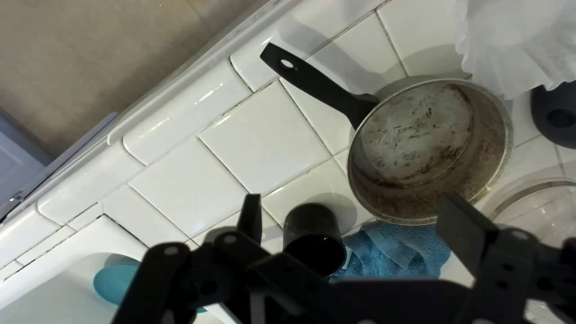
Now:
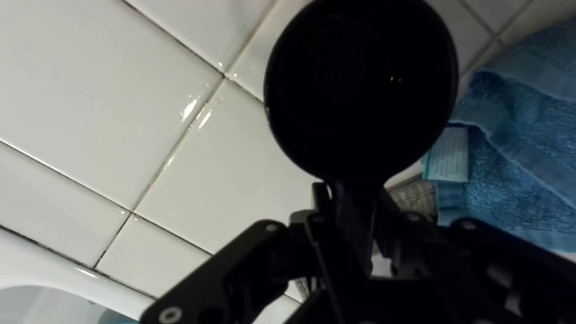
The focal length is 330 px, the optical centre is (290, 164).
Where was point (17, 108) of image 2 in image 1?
[160, 189]
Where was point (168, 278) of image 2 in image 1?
hidden
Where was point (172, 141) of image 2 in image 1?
[223, 216]
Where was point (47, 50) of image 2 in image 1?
[184, 174]
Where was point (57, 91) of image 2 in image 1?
[181, 188]
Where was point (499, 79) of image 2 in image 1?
[369, 234]
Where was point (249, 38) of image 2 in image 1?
[272, 191]
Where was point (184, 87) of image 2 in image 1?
[237, 200]
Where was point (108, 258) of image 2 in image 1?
hidden
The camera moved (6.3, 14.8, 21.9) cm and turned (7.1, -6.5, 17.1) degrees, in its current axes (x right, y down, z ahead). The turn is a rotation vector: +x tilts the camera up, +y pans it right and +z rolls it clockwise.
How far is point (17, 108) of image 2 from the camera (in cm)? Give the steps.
In image 1: (160, 189)
Lens distortion: small
Corrected for the turn = (160, 189) rotated by (-7.1, 6.5, -17.1) degrees = (217, 260)
Parallax in x = 217 - 17 = 200 px
Pixels from centre = 217 - 290 = -73 px
Depth = (focal length * move right - pixels from centre * move ahead) / parallax = (330 * 6.3 - (-73) * 21.9) / 200 = (2079 - (-1598.7)) / 200 = 3677.7 / 200 = 18.4 cm
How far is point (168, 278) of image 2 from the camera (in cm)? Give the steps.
In image 1: hidden, so can't triangulate
Depth ~ 24.0 cm
